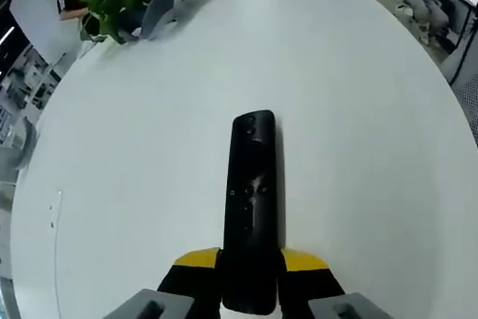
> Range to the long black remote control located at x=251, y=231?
Approximately 11.1 cm.
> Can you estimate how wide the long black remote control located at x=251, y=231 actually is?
Somewhere near 3.3 cm.
